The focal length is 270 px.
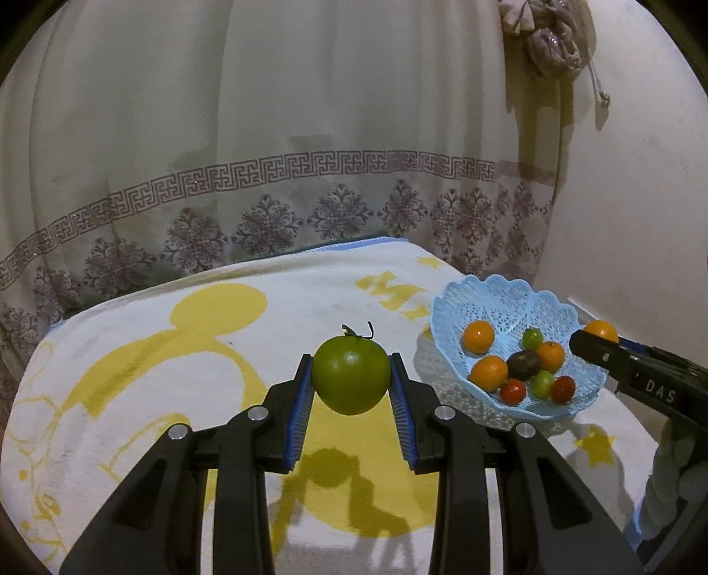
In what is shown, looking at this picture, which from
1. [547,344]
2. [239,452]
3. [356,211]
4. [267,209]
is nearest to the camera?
[239,452]

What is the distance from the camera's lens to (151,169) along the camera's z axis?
1.096 ft

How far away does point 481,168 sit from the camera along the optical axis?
1.769ft

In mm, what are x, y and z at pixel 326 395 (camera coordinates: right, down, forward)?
(-10, 43, 106)

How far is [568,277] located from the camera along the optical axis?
0.77 meters

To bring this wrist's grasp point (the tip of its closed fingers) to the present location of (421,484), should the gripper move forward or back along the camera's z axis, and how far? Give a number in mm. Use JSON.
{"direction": "forward", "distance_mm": 41}

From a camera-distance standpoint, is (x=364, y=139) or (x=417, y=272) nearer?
(x=417, y=272)

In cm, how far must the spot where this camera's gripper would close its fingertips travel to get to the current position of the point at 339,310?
22.5

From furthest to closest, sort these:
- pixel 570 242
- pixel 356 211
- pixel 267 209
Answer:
pixel 570 242, pixel 356 211, pixel 267 209

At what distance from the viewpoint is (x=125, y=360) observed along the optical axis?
250mm

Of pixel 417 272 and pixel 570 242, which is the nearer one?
pixel 417 272

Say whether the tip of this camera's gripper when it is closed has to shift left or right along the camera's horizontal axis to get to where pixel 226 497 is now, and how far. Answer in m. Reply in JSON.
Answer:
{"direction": "left", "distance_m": 0.026}

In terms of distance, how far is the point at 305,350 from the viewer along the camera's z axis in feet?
0.99

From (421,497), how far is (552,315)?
0.902 feet

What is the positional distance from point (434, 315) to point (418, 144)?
453mm

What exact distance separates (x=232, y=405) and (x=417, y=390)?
0.22 meters

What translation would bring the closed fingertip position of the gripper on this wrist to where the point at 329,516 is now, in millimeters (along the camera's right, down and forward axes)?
(-15, 134, 22)

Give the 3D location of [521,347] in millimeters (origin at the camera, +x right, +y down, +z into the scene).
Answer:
(212, 70, 286)

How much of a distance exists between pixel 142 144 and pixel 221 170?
0.528 ft

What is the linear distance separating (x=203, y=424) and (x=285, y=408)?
0.658 ft

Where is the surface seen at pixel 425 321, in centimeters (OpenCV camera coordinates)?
(9.4, 3.8, 33.4)

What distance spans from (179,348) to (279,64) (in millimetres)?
480

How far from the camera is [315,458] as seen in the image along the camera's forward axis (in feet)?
0.64

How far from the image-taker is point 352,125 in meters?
0.46

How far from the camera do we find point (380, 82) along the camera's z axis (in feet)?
1.42

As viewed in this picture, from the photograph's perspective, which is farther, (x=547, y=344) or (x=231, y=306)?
(x=231, y=306)

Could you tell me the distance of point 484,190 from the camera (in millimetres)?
566
